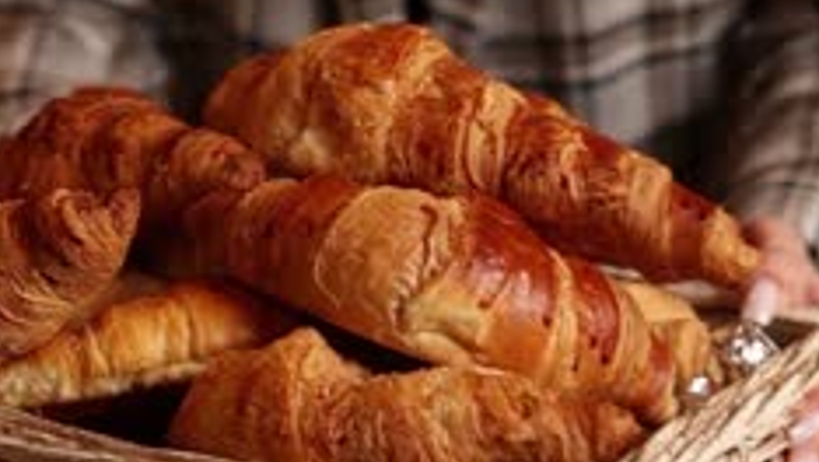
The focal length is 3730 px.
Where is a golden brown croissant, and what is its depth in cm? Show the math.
Position in the image: (470, 145)
Edge pixels: (239, 68), (750, 250)
Size in pixels = sqrt((750 - 239)^2 + (250 - 68)^2) = 542 px
Physical size: about 16.1 cm
Distance = focal length * physical size / size in pixels = 3730 * 16.1 / 542 = 110.8 cm
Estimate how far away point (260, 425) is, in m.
1.038
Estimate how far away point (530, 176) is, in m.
1.098
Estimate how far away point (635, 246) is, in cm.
110.9
